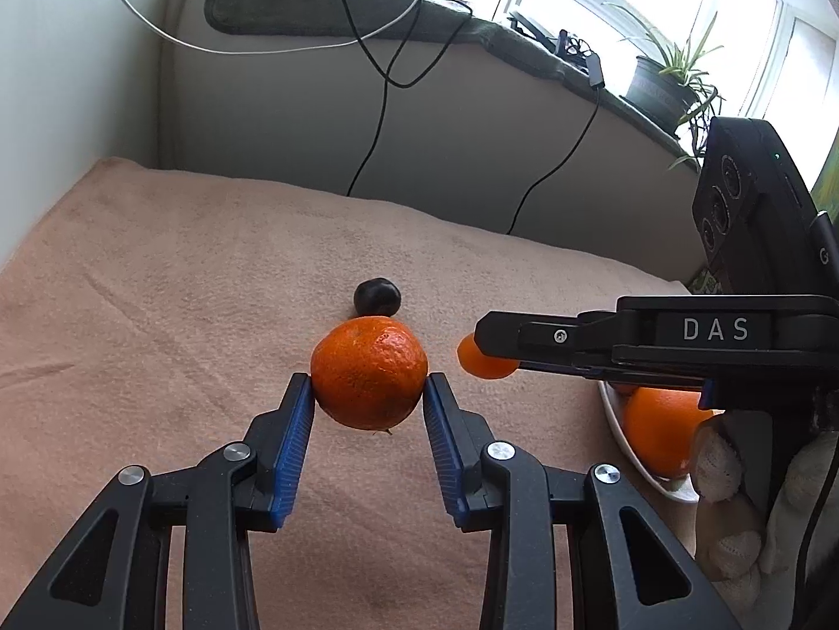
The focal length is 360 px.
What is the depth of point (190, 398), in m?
0.155
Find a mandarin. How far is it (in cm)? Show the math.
Pixel: (369, 373)
Edge pixels: (311, 373), (427, 373)
Size in the image = 427 - 311 = 116 px
Physical size ≈ 3.8 cm
Depth = focal length · physical size / size in the image = 360 · 3.8 / 116 = 11.8 cm
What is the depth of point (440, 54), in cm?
32.8
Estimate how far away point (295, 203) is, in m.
0.283
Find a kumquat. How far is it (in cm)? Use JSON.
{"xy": [485, 361], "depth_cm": 14.8}
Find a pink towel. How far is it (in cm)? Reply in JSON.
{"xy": [141, 311], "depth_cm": 17.8}
